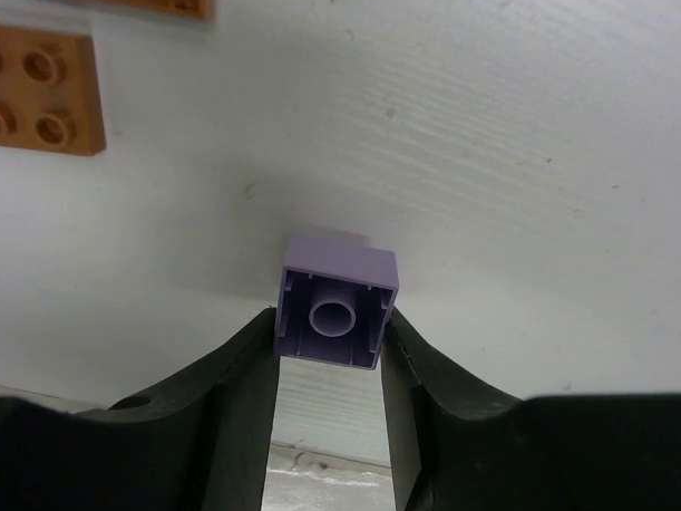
[request] Tell me the distance between the camera and point (547, 426).
[reply] approximately 0.033 metres
[request] I'd like the distance from the camera to point (589, 88).
[reply] approximately 0.126 metres
[request] Determine whether point (649, 357) is positioned at a distance of less than 0.086 metres from the camera.
[reply] no
[request] What's the difference between how far point (148, 141) is and how far point (244, 378) is from the camera?
[reply] approximately 0.040 metres
